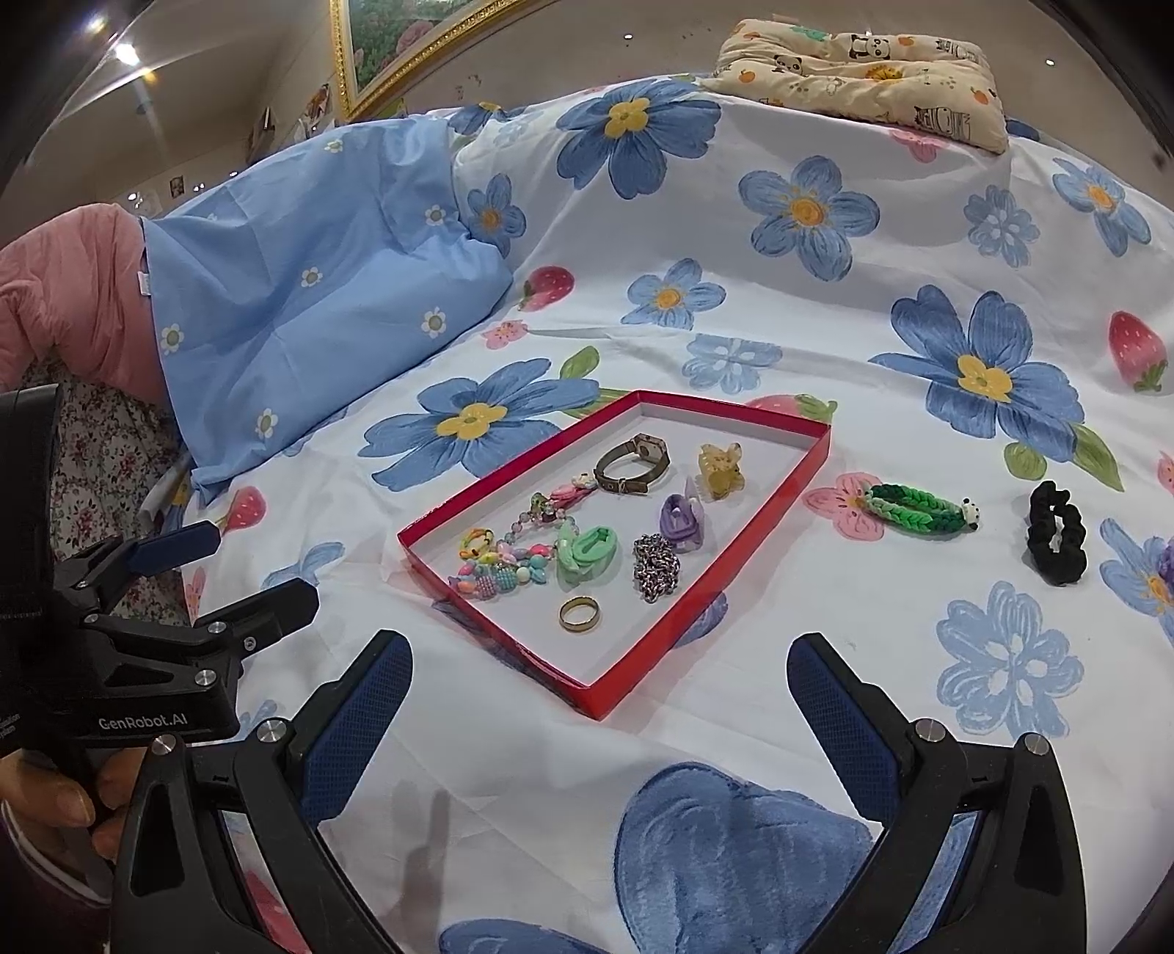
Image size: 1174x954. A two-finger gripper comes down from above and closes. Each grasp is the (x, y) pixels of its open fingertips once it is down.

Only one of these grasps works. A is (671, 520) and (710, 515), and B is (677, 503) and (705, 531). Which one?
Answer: A

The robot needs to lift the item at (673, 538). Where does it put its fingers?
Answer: [[664, 519], [718, 515]]

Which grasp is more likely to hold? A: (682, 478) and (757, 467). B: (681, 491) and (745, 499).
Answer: A

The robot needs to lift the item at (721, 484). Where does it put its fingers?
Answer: [[685, 473], [754, 473]]

